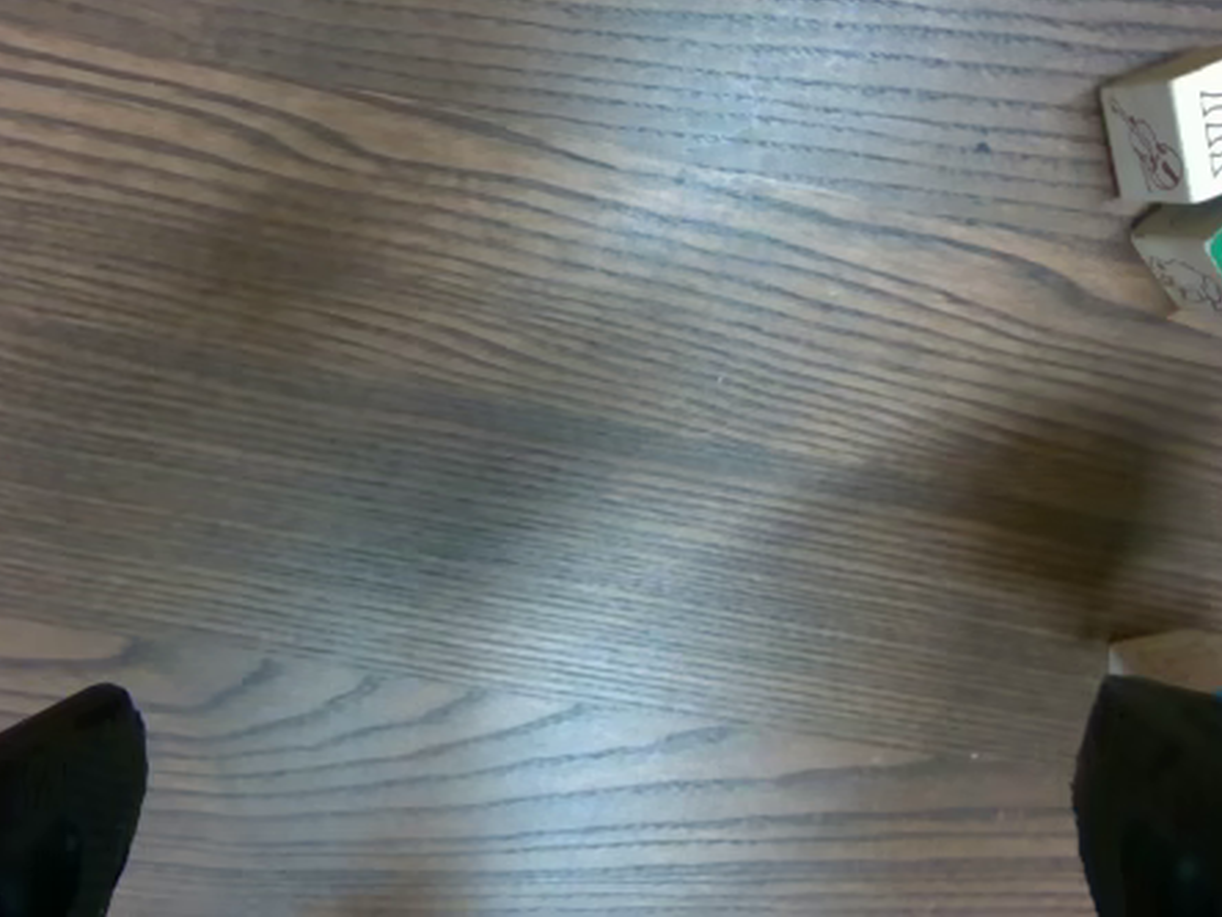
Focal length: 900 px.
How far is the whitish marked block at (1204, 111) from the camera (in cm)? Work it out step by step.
Real size: about 3.4 cm
Edges: (1193, 54), (1221, 195)
Size in the image = sqrt((1221 - 1193)^2 + (195 - 54)^2) = 144 px
Depth = focal length * real size / size in the image = 900 * 3.4 / 144 = 21.2 cm
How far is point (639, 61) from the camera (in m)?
0.223
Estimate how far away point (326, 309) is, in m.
0.236
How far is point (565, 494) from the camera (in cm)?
25.6
